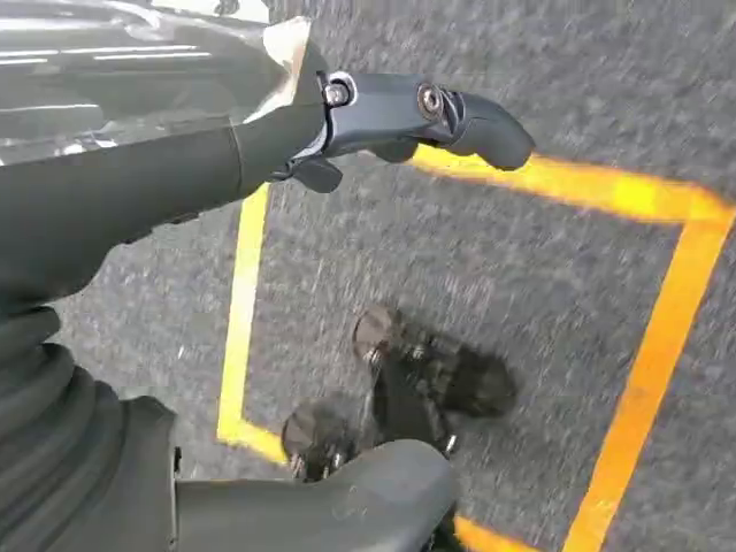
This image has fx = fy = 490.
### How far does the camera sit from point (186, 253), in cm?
That's 71.6 cm.

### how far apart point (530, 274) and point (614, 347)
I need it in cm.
I'd say 12.2 cm.

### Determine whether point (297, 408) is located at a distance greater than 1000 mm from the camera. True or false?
False.

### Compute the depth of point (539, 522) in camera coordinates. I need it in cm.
60.7 cm.

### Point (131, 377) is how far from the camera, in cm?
Maybe 82.3 cm.

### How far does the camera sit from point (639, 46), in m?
Roughly 0.440 m.

